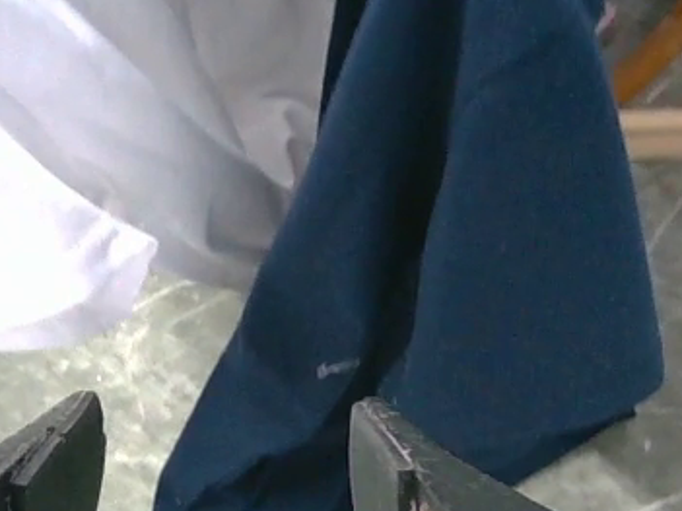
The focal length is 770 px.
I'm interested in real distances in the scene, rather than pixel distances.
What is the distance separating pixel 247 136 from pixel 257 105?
3.3 centimetres

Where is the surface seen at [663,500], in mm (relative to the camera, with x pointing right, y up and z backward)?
(188, -144, -460)

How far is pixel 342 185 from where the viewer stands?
0.264 meters

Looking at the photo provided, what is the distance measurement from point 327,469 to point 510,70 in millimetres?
319

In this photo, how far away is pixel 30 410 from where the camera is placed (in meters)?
0.569

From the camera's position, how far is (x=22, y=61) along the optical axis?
0.269m

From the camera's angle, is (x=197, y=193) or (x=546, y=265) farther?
(x=197, y=193)

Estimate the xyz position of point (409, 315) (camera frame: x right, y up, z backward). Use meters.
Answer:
(0.027, -0.025, -0.316)

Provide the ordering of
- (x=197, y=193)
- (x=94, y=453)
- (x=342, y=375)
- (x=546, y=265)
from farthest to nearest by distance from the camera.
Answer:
(x=197, y=193), (x=342, y=375), (x=546, y=265), (x=94, y=453)

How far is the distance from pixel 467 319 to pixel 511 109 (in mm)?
80

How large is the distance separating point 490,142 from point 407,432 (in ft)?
0.371

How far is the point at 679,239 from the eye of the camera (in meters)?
0.544

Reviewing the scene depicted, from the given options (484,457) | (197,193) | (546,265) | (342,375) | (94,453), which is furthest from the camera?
(484,457)

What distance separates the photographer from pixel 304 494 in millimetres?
467

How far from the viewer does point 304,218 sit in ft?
0.943

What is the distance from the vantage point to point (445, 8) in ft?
0.653

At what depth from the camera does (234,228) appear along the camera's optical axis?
17.73 inches

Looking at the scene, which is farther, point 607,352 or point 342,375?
point 342,375

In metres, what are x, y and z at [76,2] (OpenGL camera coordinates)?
(-0.119, 0.114, -0.341)

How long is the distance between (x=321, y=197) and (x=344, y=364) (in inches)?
4.27

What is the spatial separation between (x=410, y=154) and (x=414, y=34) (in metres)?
0.047

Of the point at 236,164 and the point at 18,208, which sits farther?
the point at 236,164

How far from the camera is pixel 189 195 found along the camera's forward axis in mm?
393
